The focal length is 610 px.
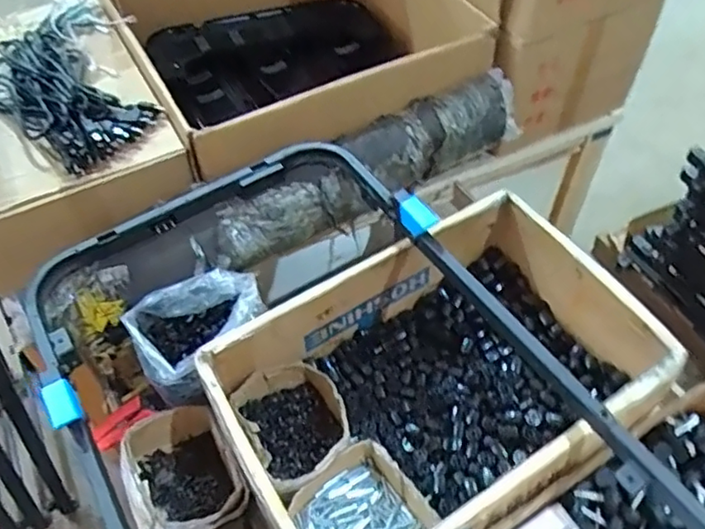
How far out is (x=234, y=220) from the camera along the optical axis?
893 millimetres

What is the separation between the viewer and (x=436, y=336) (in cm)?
93.9

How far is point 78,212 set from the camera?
88.8cm

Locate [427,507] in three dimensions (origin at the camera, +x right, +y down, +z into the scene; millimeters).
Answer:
(95, 306, 773)

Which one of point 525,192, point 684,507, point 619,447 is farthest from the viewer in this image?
point 525,192

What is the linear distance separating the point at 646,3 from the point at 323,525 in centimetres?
102.7

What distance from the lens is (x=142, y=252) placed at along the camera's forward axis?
859mm

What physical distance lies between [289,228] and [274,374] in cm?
21.7

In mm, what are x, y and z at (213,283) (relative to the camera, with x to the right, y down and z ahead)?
(-197, 26, 874)

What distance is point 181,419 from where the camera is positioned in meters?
0.899

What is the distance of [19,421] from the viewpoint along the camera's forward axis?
3.720 ft

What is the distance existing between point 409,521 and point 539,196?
3.018ft

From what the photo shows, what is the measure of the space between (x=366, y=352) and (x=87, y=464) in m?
0.425

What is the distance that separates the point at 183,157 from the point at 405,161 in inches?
13.45

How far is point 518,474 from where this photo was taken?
0.671 m

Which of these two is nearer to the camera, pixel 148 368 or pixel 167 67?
pixel 148 368

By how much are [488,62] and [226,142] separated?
0.490m

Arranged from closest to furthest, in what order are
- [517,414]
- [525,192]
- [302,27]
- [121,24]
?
[517,414] → [121,24] → [302,27] → [525,192]

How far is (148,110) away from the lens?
945 millimetres

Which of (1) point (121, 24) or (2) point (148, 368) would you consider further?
(1) point (121, 24)

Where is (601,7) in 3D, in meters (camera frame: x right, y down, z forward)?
(0.426, -0.439, 1.052)

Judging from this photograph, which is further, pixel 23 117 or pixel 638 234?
pixel 638 234

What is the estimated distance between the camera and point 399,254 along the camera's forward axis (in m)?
0.855
